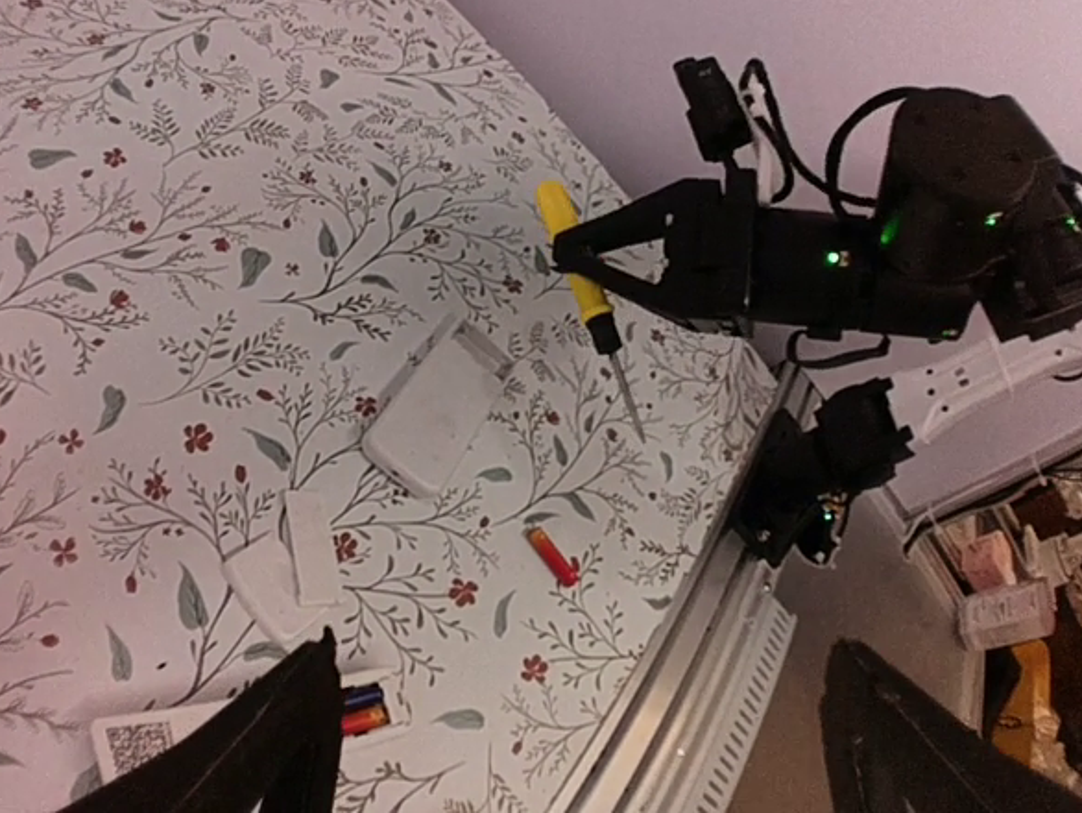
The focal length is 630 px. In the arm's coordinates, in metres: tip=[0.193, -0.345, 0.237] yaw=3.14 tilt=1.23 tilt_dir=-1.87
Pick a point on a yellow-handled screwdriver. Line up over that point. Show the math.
Yellow-handled screwdriver: at (558, 213)
Going straight down, the gripper lands at: (265, 720)
Gap right in the image ≈ 0.052 m
Gap up in the image ≈ 0.244 m
Image right, in the arm's axes = (cos(yaw), sin(yaw)) = (cos(3.14), sin(3.14)) = (-1.000, 0.002)
Image up, in the arm's axes = (-sin(yaw), cos(yaw)) = (-0.002, -1.000)
Move = gap right · image right + gap up · image up = 0.052 · (-1.000, 0.002) + 0.244 · (-0.002, -1.000) = (-0.052, -0.244) m
Goal = tip + move = (0.193, -0.345) + (-0.052, -0.244) = (0.141, -0.589) m
Distance to move = √((-0.052)² + (-0.244)²) = 0.249 m
Lined up already (within 0.02 m)? 0.249 ≥ 0.02, so no
